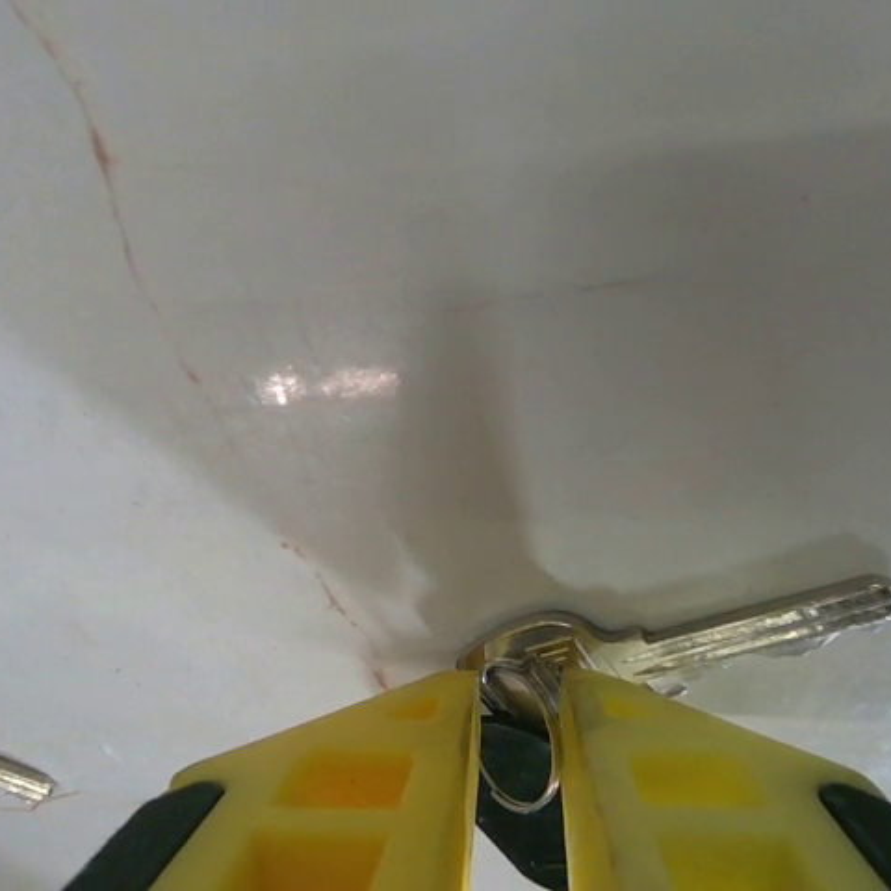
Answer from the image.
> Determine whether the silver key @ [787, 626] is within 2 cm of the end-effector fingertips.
Nope
